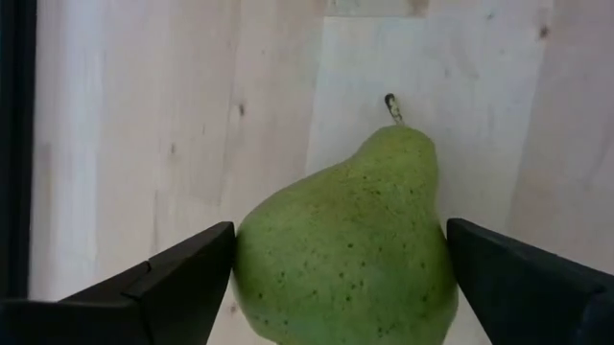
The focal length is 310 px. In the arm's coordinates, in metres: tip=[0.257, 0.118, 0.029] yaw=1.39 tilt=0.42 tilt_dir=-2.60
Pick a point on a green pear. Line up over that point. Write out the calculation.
Green pear: at (346, 239)
Where the gripper would land: (338, 230)
Offset right in the picture ~ 0.007 m
Offset up in the picture ~ 0.002 m
Picture right, in the arm's axes = (cos(yaw), sin(yaw)) = (cos(1.39), sin(1.39)) = (0.180, 0.984)
Picture up, in the arm's axes = (-sin(yaw), cos(yaw)) = (-0.984, 0.180)
Move = offset right * picture right + offset up * picture up = 0.007 * (0.180, 0.984) + 0.002 * (-0.984, 0.180) = (-0.001, 0.007) m
Goal = tip + move = (0.257, 0.118) + (-0.001, 0.007) = (0.256, 0.125) m
Distance to move = sqrt((-0.001)**2 + 0.007**2) = 0.007 m
Lined up already (within 0.02 m)? 0.007 < 0.02, so yes
